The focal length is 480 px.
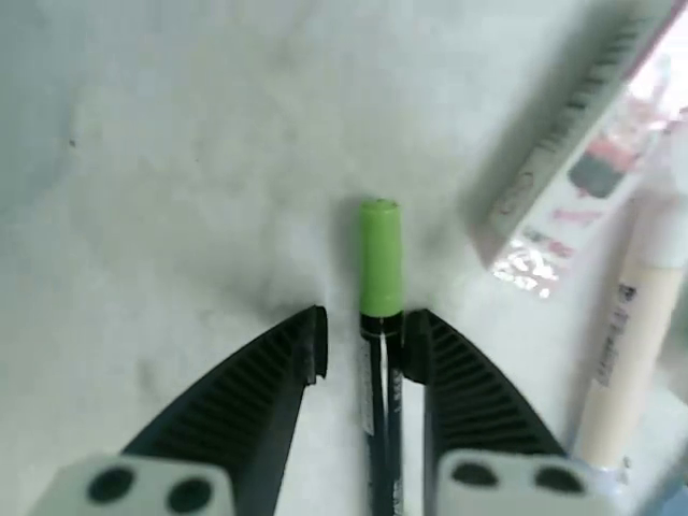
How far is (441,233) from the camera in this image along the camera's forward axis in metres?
0.125

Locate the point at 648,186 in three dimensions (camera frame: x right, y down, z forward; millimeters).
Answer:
(71, -17, 118)

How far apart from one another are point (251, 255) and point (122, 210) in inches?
1.32

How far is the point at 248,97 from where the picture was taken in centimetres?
11.1

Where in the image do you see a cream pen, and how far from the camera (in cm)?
(624, 345), 12.8 cm

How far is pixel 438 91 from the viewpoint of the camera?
0.110 m

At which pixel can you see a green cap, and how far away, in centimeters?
(378, 257), 12.2 centimeters

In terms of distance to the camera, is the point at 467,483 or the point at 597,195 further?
the point at 597,195

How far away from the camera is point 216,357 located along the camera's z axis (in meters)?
0.139

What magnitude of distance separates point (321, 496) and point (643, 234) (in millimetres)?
127

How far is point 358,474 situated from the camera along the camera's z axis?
0.529ft

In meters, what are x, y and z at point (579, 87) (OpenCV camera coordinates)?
(0.051, -0.039, 0.111)

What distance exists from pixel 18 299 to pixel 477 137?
0.127 metres

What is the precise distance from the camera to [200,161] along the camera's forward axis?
11.7cm

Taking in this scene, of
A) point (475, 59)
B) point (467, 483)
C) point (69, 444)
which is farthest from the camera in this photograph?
point (69, 444)

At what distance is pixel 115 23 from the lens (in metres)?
0.104

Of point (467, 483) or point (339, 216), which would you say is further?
point (339, 216)

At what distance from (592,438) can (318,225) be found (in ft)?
0.330

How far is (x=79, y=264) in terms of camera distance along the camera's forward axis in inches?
5.02
